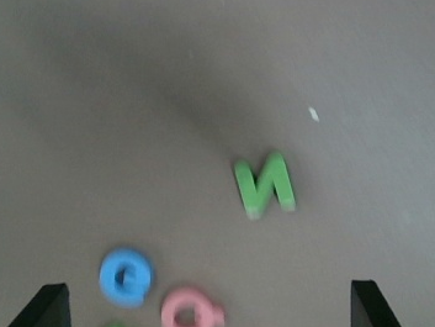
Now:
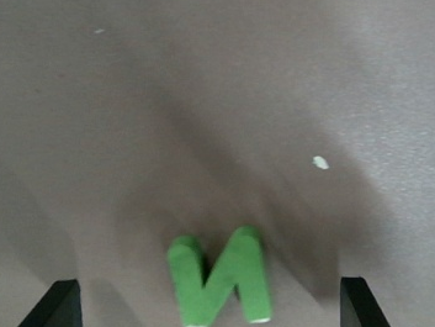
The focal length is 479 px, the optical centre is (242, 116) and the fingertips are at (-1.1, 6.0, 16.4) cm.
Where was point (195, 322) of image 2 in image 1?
[253, 213]
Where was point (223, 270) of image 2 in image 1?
[266, 177]
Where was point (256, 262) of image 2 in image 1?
[284, 171]
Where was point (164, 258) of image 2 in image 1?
[232, 173]
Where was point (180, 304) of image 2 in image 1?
[244, 199]
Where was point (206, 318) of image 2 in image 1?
[259, 211]
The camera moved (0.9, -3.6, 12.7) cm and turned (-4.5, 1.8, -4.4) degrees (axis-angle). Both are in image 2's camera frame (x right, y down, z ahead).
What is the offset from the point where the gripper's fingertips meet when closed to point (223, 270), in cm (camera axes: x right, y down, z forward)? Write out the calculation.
Same point in image 1: (266, 177)
Lens distortion: small
With the camera's turn undone = (266, 177) rotated by (4.5, -1.8, 4.4) degrees = (248, 140)
Disparity in y = 140 - 270 = -130 px
Pixels from centre = 140 - 116 = 24 px
Depth = (focal length · move down - pixels from centre · move ahead) / disparity = (479 · (-3.6) - 24 · 12.7) / (-130) = (-1724.4 - 304.8) / (-130) = -2029.2 / (-130) = 15.6 cm
Right of the camera = (x - centre x) · depth / focal length = (223 - 242) · 15.6 / 479 = -0.6 cm
Down from the camera = (y - centre y) · depth / focal length = (270 - 116) · 15.6 / 479 = 5.0 cm
From the fingertips = (right, down, depth) - fingertips = (-0.6, 5.0, 15.6) - (-1.1, 6.0, 16.4) = (0.5, -1.0, -0.8) cm
Would the fingertips close on that exact spot? maybe
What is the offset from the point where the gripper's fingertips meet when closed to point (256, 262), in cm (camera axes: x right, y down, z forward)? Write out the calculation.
Same point in image 1: (284, 171)
Lens distortion: small
With the camera's turn undone = (284, 171) rotated by (4.5, -1.8, 4.4) degrees = (266, 136)
Disparity in y = 136 - 262 = -126 px
Pixels from centre = 136 - 116 = 20 px
Depth = (focal length · move down - pixels from centre · move ahead) / disparity = (479 · (-3.6) - 20 · 12.7) / (-126) = (-1724.4 - 254) / (-126) = -1978.4 / (-126) = 15.7 cm
Right of the camera = (x - centre x) · depth / focal length = (256 - 242) · 15.7 / 479 = 0.5 cm
Down from the camera = (y - centre y) · depth / focal length = (262 - 116) · 15.7 / 479 = 4.8 cm
From the fingertips = (right, down, depth) - fingertips = (0.5, 4.8, 15.7) - (-1.1, 6.0, 16.4) = (1.6, -1.2, -0.7) cm
Would the fingertips close on that exact spot? maybe
